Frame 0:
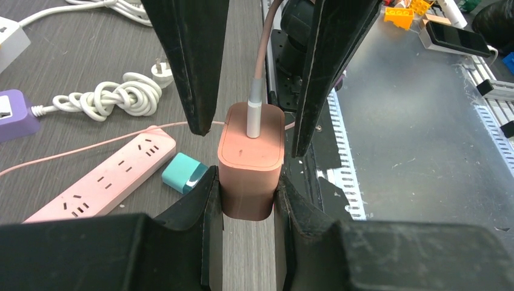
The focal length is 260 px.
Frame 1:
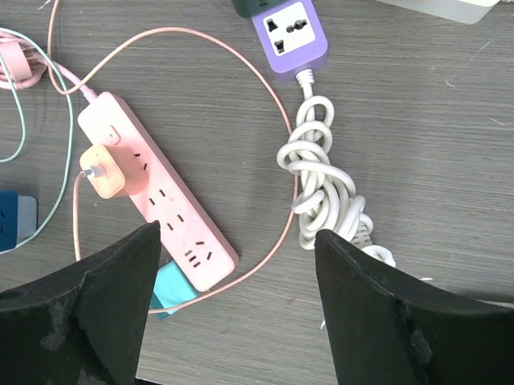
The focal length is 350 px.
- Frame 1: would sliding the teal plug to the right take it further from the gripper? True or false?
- false
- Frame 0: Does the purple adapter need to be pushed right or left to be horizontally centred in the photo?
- right
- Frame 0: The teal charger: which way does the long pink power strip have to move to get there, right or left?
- right
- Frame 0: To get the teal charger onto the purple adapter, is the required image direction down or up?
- up
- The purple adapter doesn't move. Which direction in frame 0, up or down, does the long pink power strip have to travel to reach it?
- up
